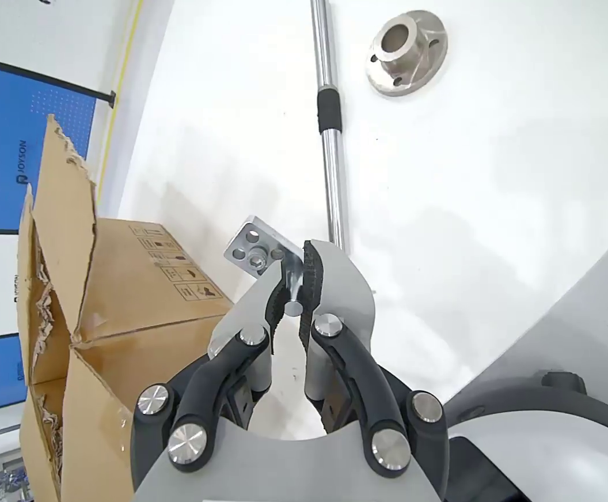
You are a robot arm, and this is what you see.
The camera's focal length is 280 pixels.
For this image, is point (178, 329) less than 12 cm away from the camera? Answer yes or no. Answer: No
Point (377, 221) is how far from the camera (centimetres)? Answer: I'd estimate 21.2 cm.
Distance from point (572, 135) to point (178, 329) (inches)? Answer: Approximately 12.6 in.
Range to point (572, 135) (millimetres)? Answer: Estimated at 141 mm.
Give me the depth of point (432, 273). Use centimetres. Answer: That's 18.7 cm.
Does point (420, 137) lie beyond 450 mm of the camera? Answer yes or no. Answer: No
